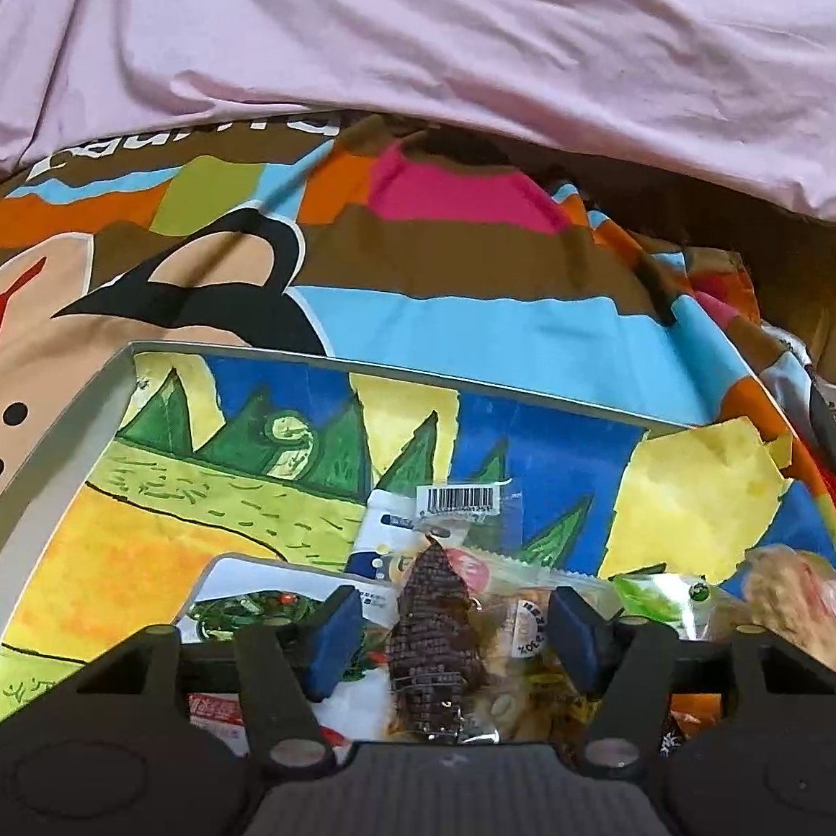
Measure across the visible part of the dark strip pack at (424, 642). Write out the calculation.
Physical size: about 2.9 cm
Edge pixels: (386, 650), (476, 633)
Size in pixels = sqrt((476 - 386)^2 + (650 - 633)^2) = 92 px
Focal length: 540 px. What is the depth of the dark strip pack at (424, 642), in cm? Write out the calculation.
Distance from the camera = focal length * physical size / size in pixels = 540 * 2.9 / 92 = 17.0 cm
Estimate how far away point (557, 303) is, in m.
0.321
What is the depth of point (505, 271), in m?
0.326
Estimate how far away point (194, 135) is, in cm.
34.8
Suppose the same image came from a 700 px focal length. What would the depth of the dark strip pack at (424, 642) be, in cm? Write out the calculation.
Distance from the camera = focal length * physical size / size in pixels = 700 * 2.9 / 92 = 22.1 cm
